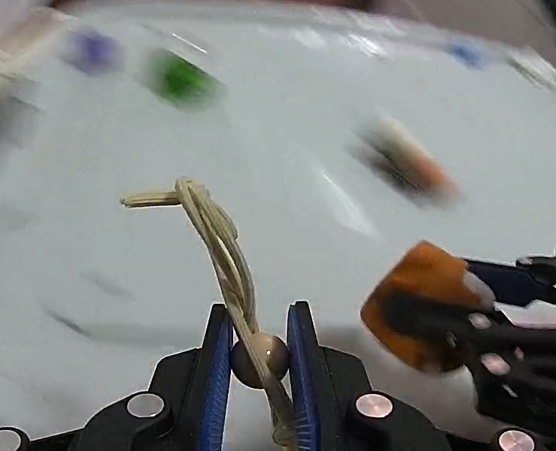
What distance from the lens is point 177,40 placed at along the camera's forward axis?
425 mm

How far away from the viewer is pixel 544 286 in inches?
6.87

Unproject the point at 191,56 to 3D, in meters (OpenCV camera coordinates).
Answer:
(-0.081, -0.158, 0.411)

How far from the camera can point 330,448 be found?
0.242ft

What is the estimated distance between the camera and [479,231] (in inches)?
13.18

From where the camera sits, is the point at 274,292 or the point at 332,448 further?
the point at 274,292

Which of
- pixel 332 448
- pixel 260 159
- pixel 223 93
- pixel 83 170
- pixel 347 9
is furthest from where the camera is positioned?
pixel 347 9

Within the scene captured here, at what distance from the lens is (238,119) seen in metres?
0.366

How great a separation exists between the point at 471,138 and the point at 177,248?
0.965 ft

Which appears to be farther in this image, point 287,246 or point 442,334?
point 287,246

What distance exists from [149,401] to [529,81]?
1.957 feet

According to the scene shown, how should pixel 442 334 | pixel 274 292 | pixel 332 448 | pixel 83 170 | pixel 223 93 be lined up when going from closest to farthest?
1. pixel 332 448
2. pixel 442 334
3. pixel 274 292
4. pixel 83 170
5. pixel 223 93

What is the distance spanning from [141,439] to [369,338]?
0.208 m

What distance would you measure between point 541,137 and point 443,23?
2.201 feet

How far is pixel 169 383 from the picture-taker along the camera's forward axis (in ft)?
0.294

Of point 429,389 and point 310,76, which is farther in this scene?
point 310,76

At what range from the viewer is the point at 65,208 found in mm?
280

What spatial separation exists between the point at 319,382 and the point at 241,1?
4.727 ft

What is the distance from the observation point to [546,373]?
0.115 m

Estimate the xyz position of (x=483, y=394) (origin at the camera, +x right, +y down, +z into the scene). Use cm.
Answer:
(6.1, 5.0, 12.1)

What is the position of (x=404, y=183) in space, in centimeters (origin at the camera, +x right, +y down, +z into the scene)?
(9.9, -3.3, 35.3)

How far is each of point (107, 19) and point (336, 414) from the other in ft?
1.541

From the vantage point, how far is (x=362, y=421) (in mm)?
76
